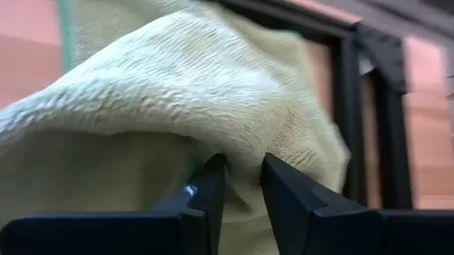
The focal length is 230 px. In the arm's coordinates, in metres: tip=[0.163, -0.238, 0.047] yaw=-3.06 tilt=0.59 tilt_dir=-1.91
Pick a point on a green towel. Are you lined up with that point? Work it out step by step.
Green towel: at (240, 157)
Where the gripper would land: (247, 166)
Error right in the picture ≈ -0.007 m
Error up in the picture ≈ 0.004 m
Picture right, in the arm's axes = (cos(yaw), sin(yaw)) = (cos(-3.06), sin(-3.06)) = (-0.997, -0.082)
Picture up, in the arm's axes = (-sin(yaw), cos(yaw)) = (0.082, -0.997)
Move = error right × picture right + error up × picture up = -0.007 × (-0.997, -0.082) + 0.004 × (0.082, -0.997) = (0.007, -0.003) m
New position = tip + move = (0.163, -0.238) + (0.007, -0.003) = (0.170, -0.241) m
Distance to move = √(0.007² + (-0.003)²) = 0.008 m
Lined up (within 0.02 m)? 0.008 < 0.02, so yes
